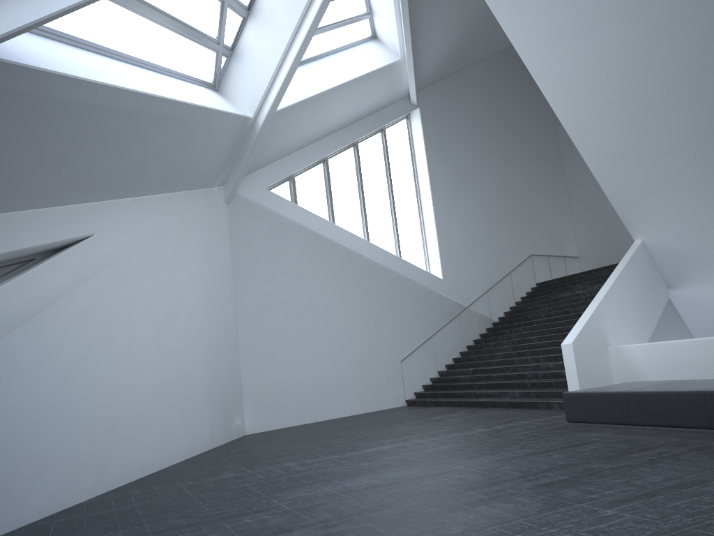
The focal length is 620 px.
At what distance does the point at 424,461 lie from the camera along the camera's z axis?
26.0 feet

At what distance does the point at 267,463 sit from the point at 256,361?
576 centimetres

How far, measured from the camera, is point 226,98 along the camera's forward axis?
13756 mm

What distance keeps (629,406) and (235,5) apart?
977cm

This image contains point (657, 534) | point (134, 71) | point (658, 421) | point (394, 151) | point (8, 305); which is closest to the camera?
point (657, 534)

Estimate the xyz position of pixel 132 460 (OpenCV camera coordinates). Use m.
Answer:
(-3.33, 2.86, 9.19)

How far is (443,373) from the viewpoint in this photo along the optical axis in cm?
1868

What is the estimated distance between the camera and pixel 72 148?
7.95m

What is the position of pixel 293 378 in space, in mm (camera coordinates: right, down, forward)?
(-1603, 2777, 15540)

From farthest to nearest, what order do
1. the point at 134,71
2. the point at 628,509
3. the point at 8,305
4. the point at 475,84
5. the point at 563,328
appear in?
the point at 475,84 → the point at 563,328 → the point at 134,71 → the point at 8,305 → the point at 628,509

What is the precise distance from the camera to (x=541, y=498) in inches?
210

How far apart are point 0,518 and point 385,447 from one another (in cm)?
524

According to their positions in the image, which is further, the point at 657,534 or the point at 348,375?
the point at 348,375

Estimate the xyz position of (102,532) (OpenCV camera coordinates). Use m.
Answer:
(-2.46, 2.56, 5.99)

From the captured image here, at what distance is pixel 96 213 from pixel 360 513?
636 cm

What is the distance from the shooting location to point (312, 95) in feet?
50.3

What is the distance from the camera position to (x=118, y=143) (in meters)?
8.98

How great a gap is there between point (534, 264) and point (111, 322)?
17695 mm

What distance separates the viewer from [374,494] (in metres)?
6.29

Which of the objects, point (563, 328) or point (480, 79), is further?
point (480, 79)

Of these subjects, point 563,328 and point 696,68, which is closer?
point 696,68

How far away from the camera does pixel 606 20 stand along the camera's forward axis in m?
11.0

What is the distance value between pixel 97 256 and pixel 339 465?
4605 millimetres
